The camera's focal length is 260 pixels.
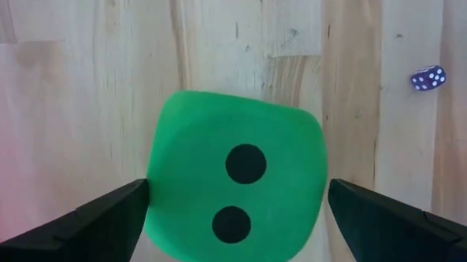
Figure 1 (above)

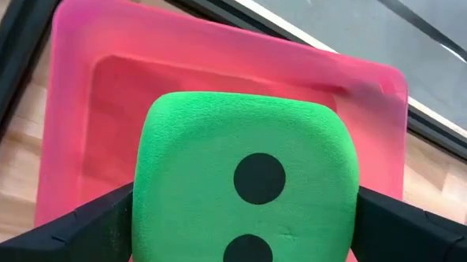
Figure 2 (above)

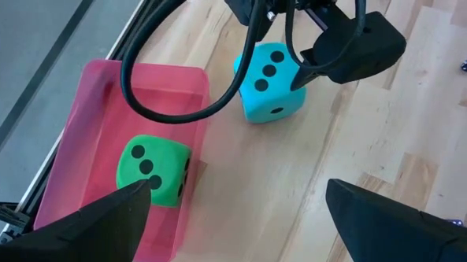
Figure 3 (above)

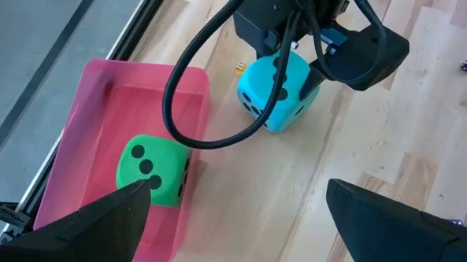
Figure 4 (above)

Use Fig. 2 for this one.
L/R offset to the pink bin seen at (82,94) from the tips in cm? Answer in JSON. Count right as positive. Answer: {"right_cm": -11.1}
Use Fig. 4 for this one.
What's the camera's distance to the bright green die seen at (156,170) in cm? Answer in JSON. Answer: {"result_cm": 30.0}
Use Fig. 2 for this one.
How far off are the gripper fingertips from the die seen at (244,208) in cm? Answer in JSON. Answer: {"result_cm": 3.0}
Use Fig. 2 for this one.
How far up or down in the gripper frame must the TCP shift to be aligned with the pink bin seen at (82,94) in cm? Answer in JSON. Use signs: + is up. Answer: {"up_cm": 2.5}
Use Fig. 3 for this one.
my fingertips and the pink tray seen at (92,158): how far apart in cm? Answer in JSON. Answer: {"result_cm": 35.8}
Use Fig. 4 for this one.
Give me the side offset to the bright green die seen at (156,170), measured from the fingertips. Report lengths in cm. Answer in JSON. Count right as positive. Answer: {"right_cm": -8.2}
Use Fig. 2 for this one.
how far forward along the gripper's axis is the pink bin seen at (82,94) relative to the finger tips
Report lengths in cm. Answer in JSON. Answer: {"result_cm": 9.4}
